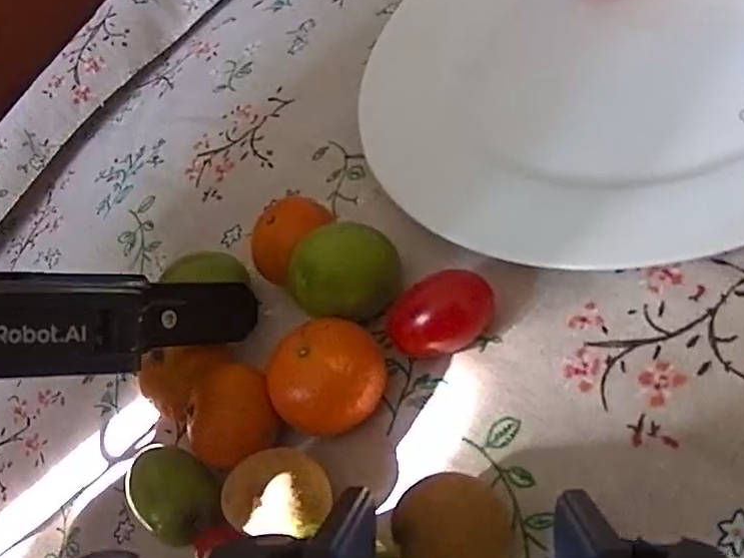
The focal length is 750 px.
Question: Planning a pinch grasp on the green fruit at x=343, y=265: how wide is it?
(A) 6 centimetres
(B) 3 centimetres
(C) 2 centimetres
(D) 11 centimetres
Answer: B

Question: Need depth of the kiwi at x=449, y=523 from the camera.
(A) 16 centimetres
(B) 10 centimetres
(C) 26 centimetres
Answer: A

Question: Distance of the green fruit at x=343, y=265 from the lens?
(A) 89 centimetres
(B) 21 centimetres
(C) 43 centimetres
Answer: B

